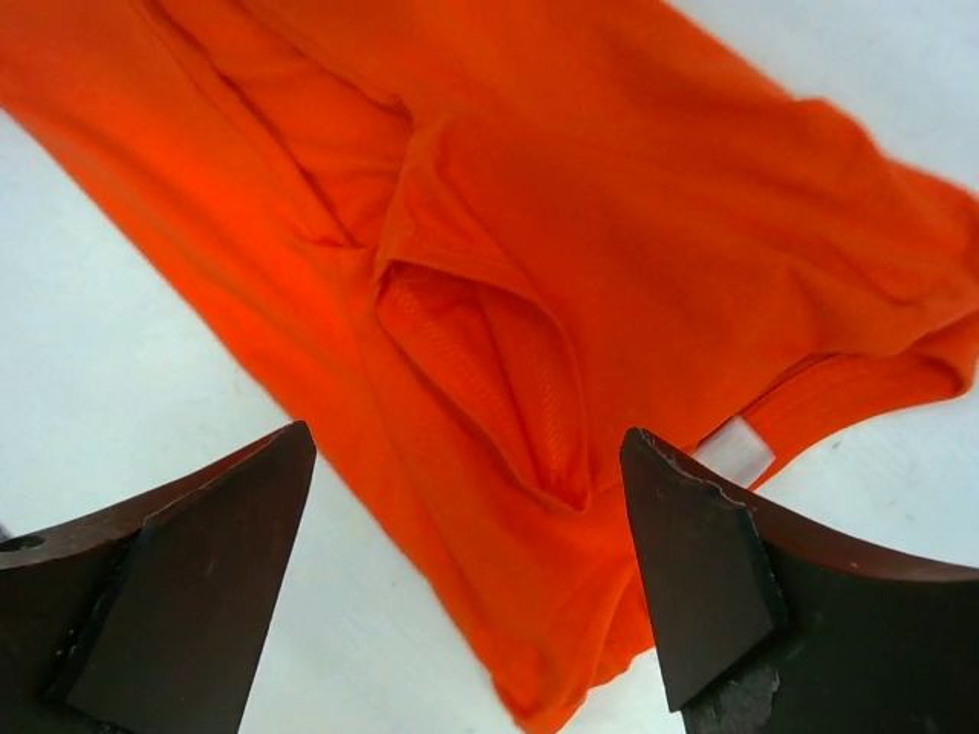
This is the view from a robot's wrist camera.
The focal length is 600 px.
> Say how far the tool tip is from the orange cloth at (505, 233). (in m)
Distance is 0.128 m.
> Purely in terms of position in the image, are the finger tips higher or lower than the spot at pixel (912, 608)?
The finger tips are higher in the image.
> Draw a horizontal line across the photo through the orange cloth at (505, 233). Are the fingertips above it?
No.
